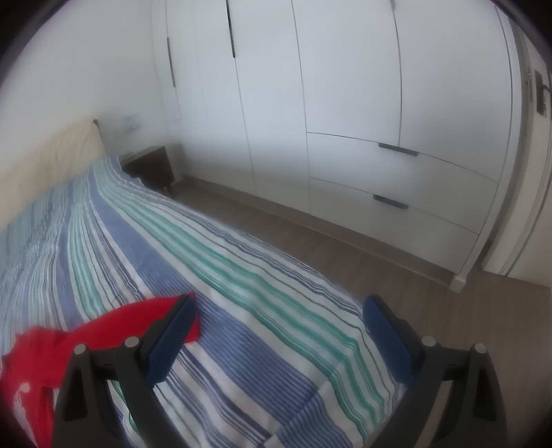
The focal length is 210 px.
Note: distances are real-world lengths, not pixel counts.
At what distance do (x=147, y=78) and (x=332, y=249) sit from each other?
203.0 centimetres

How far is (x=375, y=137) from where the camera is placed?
0.64m

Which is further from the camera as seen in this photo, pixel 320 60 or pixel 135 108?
pixel 135 108

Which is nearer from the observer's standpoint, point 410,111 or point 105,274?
point 105,274

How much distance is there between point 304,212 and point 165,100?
60.45 inches

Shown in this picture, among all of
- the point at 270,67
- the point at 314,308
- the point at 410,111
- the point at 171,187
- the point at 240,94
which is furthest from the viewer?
the point at 171,187

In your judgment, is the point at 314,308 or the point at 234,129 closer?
the point at 314,308

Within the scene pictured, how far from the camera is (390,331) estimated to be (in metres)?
0.07

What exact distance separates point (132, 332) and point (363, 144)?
83.8 centimetres

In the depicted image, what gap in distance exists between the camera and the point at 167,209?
0.43m

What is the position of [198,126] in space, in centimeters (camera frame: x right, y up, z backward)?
(-54.6, 75.8, -125.8)

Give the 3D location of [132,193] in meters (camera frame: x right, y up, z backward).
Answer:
(-0.496, 0.145, -0.598)

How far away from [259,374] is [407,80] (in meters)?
0.81

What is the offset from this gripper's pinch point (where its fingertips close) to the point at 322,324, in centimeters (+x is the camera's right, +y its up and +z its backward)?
(4.9, -6.3, -9.0)

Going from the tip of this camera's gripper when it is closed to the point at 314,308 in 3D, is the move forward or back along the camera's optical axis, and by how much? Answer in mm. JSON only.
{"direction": "forward", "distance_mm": 109}

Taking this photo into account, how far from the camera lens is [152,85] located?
4.213 feet

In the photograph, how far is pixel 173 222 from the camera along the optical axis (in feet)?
1.29

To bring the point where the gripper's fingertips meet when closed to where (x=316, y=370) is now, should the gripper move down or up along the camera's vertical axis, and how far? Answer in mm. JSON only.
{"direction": "down", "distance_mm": 98}

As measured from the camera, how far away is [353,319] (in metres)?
0.22

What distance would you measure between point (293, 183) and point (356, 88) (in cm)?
55.8

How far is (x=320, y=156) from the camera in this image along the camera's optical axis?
2.761 ft

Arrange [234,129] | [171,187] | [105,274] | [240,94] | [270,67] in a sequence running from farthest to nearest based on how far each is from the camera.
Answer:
[171,187], [234,129], [240,94], [270,67], [105,274]

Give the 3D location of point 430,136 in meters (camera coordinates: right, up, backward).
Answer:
(0.499, 0.324, -0.502)

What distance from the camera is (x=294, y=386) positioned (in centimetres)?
16.7

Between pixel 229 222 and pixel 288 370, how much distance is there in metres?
1.14

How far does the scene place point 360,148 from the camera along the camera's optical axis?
706 millimetres

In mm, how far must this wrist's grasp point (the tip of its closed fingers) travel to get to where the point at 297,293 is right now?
137
